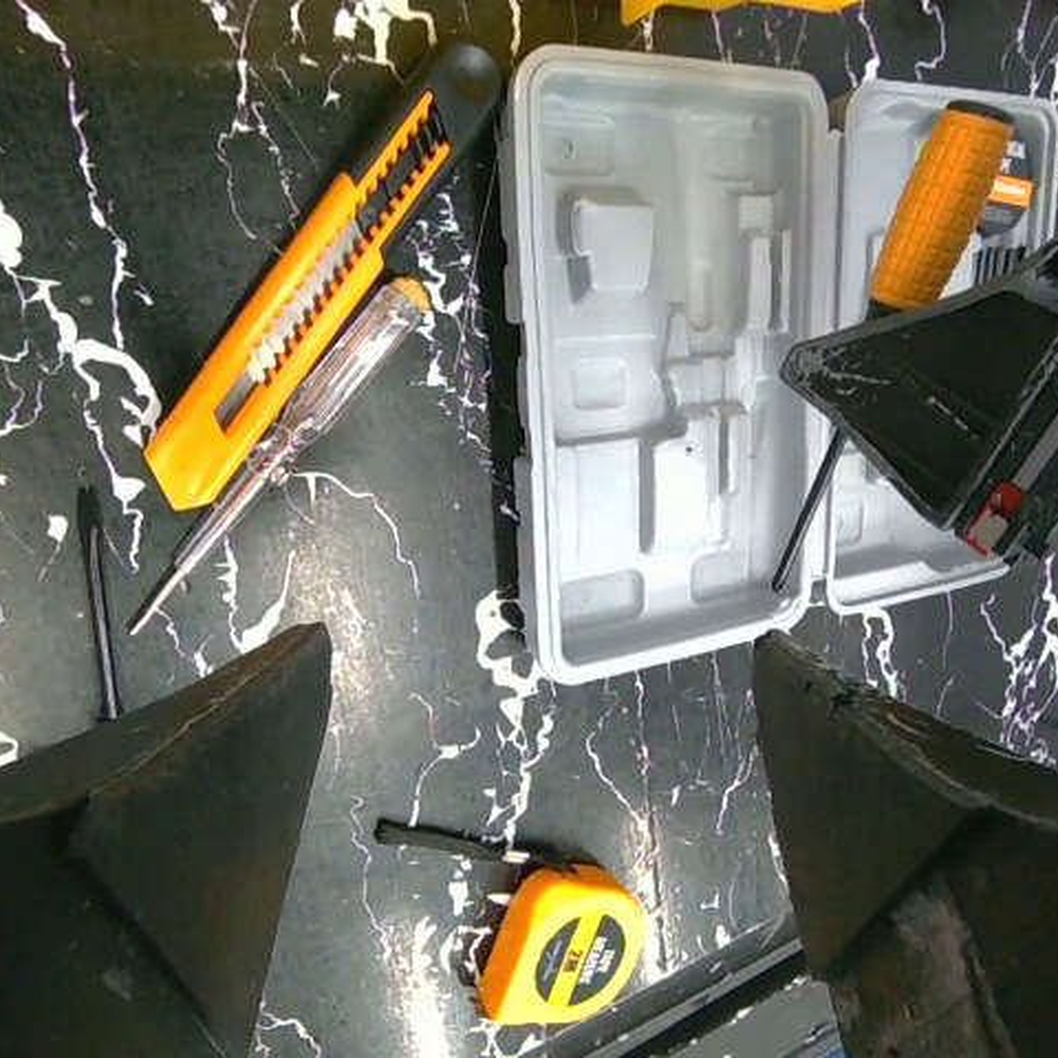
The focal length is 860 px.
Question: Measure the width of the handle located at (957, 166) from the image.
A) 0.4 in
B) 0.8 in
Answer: B

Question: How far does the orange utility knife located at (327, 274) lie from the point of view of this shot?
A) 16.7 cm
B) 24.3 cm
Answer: B

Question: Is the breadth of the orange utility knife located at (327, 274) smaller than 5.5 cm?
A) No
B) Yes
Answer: B

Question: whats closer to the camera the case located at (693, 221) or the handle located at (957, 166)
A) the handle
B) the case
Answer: A

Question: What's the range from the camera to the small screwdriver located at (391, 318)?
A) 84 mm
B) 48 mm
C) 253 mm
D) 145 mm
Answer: C

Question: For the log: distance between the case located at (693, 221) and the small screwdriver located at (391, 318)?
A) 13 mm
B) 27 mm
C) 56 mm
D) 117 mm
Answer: D

